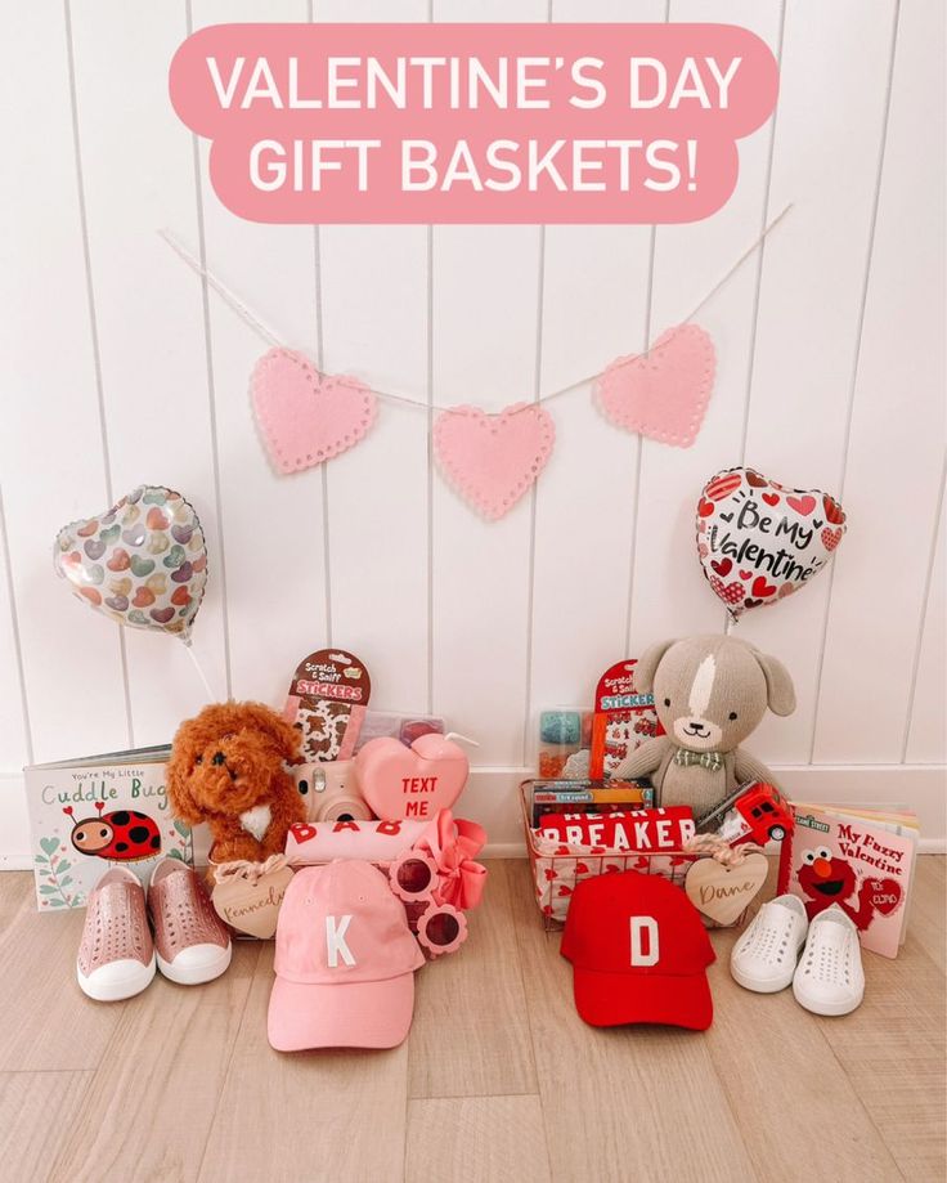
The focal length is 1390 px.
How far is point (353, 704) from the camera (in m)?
1.717
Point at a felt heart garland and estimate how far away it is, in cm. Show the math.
Pixel: (475, 433)
Edges: (263, 429), (707, 402)
Apparent size = √((707 - 263)² + (429 - 402)²) = 445 px
Real size ≈ 52.7 cm
Depth = focal length · real size / apparent size = 1390 · 52.7 / 445 = 164.6 cm
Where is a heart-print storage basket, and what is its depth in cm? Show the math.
Pixel: (582, 868)
Edges: (530, 860), (746, 909)
Apparent size = √((746 - 530)² + (909 - 860)²) = 221 px
Real size ≈ 25.6 cm
Depth = focal length · real size / apparent size = 1390 · 25.6 / 221 = 161.0 cm
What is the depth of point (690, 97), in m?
1.587
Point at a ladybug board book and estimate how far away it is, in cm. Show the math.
Pixel: (99, 823)
Edges: (34, 865), (165, 779)
Apparent size = √((165 - 34)² + (865 - 779)²) = 157 px
Real size ≈ 18.7 cm
Depth = focal length · real size / apparent size = 1390 · 18.7 / 157 = 165.6 cm
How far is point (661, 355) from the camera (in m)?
1.645
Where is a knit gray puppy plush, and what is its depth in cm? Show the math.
Pixel: (705, 717)
Edges: (668, 805), (737, 640)
Apparent size = √((737 - 668)² + (805 - 640)²) = 179 px
Real size ≈ 20.9 cm
Depth = focal length · real size / apparent size = 1390 · 20.9 / 179 = 162.3 cm
